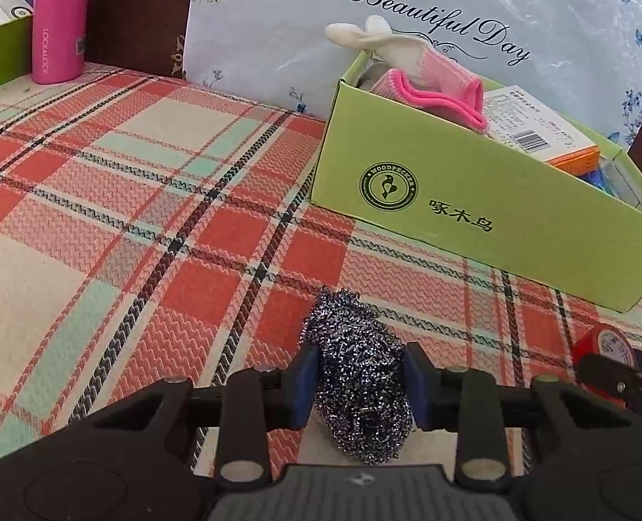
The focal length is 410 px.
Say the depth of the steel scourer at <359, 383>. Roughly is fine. 6 inches.
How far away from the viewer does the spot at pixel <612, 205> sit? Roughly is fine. 8 inches.
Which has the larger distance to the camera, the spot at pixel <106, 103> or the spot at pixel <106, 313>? The spot at pixel <106, 103>.
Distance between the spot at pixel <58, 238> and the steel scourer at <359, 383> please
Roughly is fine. 7 inches.
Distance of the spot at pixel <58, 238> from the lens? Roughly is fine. 8 inches.
